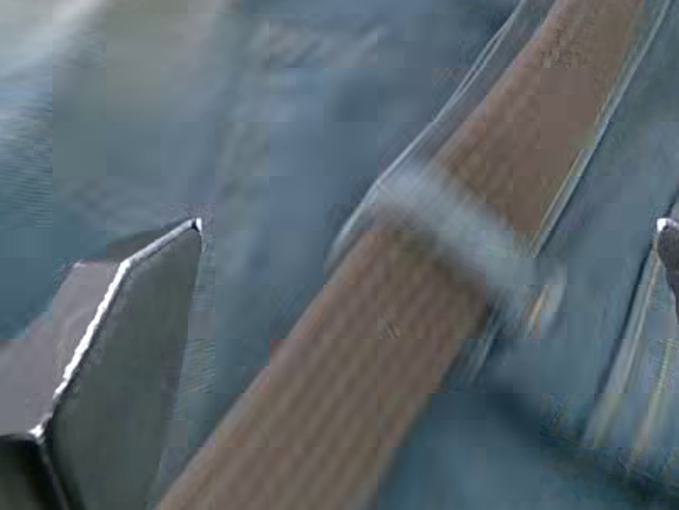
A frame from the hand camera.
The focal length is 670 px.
The camera is separated from the spot at pixel (287, 229) by 16.5 cm.
The estimated depth of the spot at pixel (171, 258) from the camera is 8.6 cm.
Of the two, the spot at pixel (476, 156) and the spot at pixel (90, 92), the one nearest the camera is the spot at pixel (476, 156).
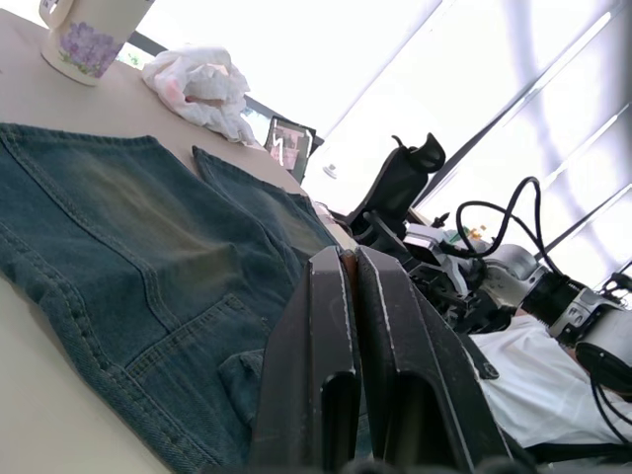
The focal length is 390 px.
The camera is separated from the spot at pixel (175, 131) by 56.8 cm.
The estimated depth of the spot at pixel (233, 226) from the camera is 43.4 cm.
Of the two, the spot at pixel (59, 308) and the spot at pixel (397, 323), the one nearest the camera is the spot at pixel (397, 323).
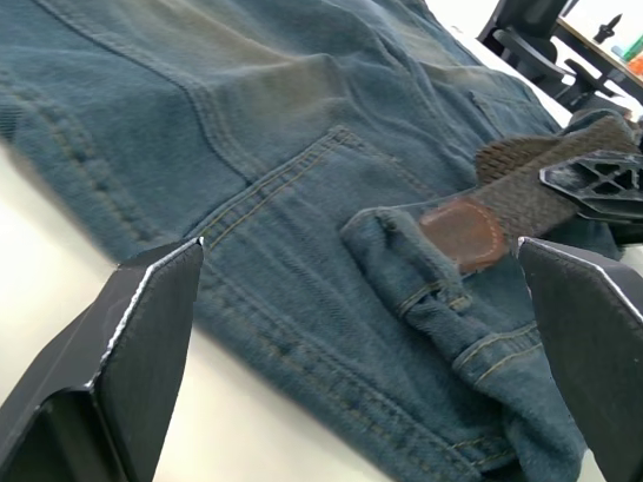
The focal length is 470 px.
The camera is separated from the spot at pixel (538, 397) by 15.1 cm.
The estimated depth of the spot at pixel (10, 243) from the camera is 13.0 cm.
Of the two, the spot at pixel (476, 442) and the spot at pixel (399, 31), the one nearest the camera is the spot at pixel (476, 442).
